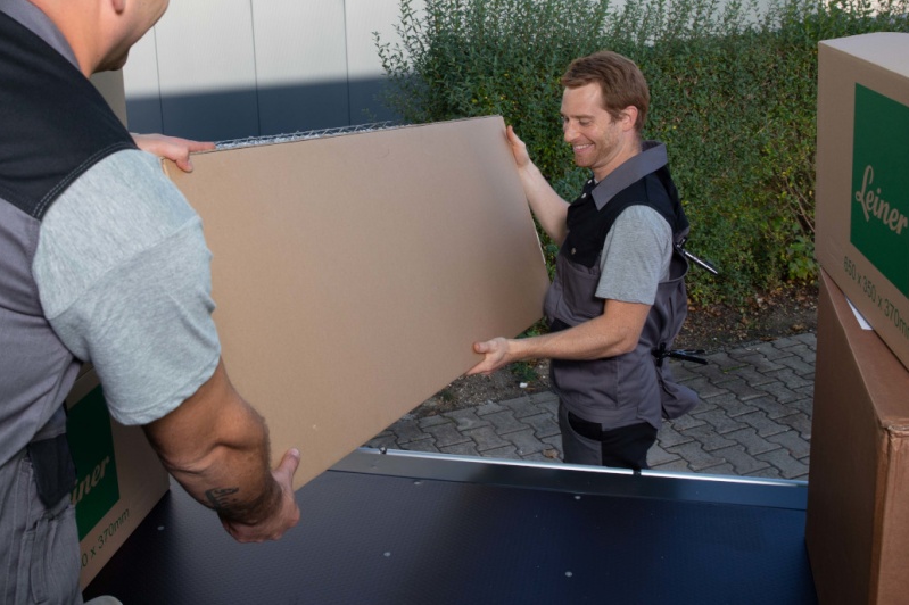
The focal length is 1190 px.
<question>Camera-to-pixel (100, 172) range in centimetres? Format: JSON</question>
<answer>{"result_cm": 161}</answer>
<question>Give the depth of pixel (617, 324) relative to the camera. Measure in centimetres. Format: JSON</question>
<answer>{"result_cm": 277}</answer>
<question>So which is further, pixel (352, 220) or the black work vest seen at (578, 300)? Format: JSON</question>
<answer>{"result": "black work vest seen at (578, 300)"}</answer>
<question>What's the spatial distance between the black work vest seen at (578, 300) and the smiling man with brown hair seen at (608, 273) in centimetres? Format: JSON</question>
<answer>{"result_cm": 16}</answer>
